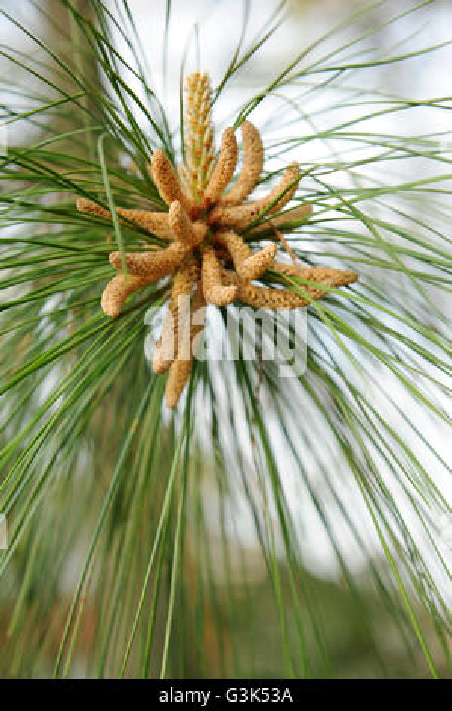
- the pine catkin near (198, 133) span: 4 centimeters
